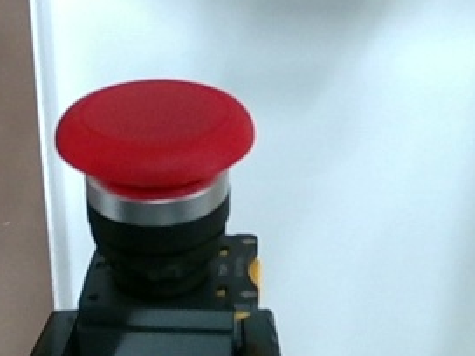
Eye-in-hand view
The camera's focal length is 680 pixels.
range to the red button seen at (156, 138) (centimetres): 13.6
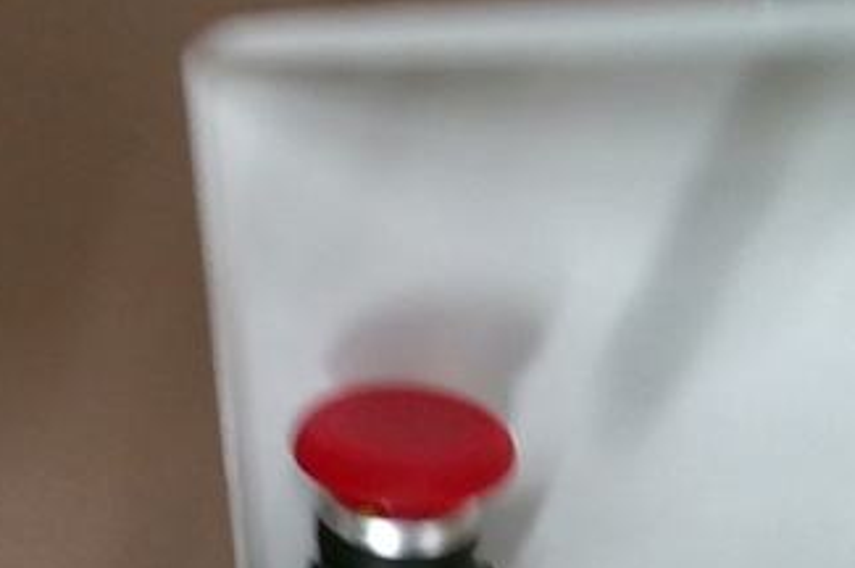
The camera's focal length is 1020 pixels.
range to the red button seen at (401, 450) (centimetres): 18.3
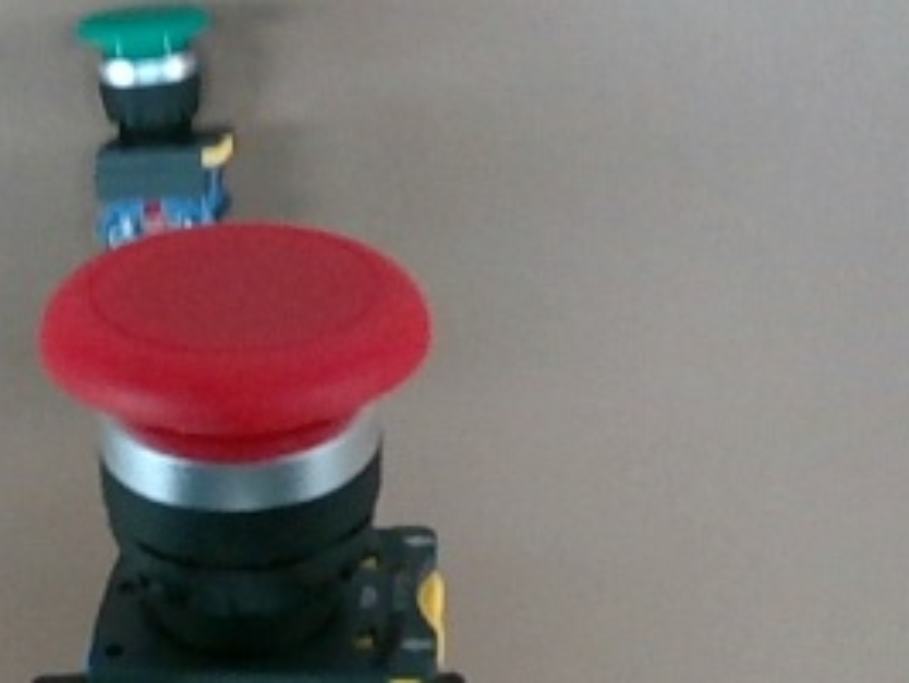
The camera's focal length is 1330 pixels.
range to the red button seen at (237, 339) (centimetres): 13.5
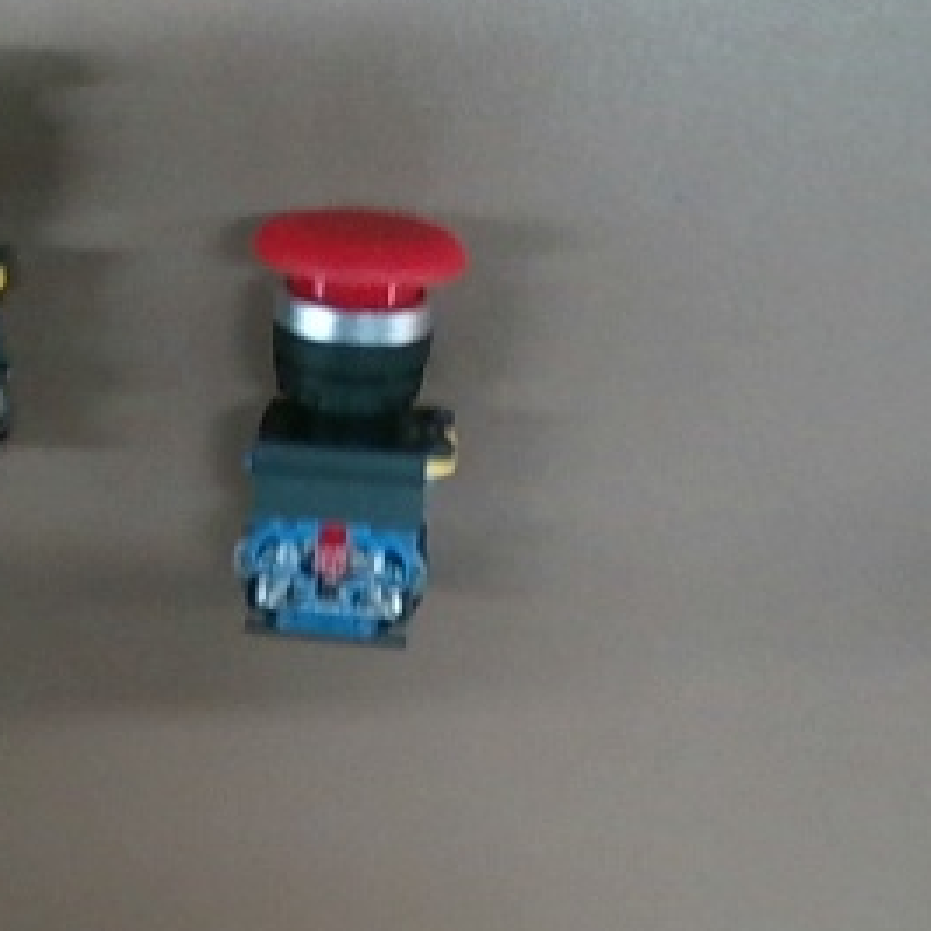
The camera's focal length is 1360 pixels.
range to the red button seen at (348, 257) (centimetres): 23.5
